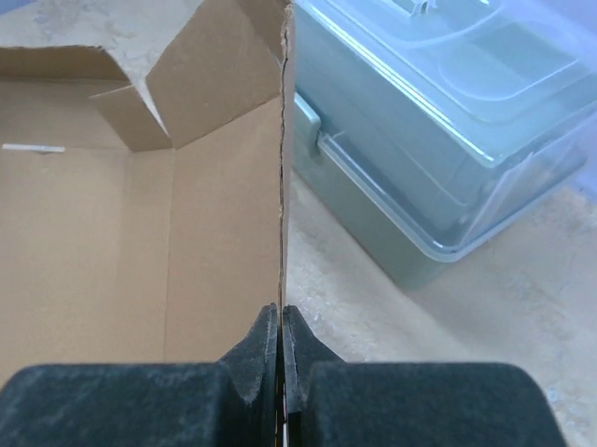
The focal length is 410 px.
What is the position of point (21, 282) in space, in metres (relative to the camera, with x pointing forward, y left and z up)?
(0.351, 0.248, -0.053)

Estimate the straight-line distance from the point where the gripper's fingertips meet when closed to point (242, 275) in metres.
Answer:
0.081

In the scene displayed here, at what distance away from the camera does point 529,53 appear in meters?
0.318

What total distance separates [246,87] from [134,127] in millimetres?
164

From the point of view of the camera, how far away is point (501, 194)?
0.299 m

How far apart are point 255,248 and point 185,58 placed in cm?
12.2

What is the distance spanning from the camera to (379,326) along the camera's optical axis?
0.414 m

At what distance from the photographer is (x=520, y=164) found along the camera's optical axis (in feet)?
0.908

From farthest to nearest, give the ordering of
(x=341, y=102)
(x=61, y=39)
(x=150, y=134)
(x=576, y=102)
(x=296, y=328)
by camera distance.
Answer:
(x=61, y=39) → (x=341, y=102) → (x=150, y=134) → (x=576, y=102) → (x=296, y=328)

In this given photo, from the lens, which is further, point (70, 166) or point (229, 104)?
point (70, 166)

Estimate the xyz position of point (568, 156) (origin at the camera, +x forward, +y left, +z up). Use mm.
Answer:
(336, -221, 54)

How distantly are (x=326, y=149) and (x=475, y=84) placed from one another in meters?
0.144

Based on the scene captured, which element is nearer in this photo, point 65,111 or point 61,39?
point 65,111

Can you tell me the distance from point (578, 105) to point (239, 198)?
9.98 inches

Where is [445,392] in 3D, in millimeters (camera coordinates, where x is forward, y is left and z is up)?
(33, -12, -14)

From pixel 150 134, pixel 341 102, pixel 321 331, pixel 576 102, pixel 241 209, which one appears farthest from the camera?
pixel 321 331

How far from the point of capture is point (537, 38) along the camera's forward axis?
330 millimetres

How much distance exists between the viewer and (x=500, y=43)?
0.323m

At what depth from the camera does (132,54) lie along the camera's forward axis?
2.059ft

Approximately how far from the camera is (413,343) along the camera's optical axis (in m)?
0.407

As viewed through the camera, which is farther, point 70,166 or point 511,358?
point 511,358

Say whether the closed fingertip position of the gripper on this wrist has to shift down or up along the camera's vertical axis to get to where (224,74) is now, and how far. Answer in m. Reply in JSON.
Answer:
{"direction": "up", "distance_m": 0.110}

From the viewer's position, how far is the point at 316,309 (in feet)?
1.378

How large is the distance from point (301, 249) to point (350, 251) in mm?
55

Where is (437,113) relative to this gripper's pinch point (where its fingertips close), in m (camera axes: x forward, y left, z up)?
(0.139, -0.104, 0.106)

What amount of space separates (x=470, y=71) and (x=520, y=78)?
0.036 meters

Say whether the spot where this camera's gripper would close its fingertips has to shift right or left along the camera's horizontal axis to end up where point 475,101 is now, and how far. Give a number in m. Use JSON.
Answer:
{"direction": "right", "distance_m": 0.127}
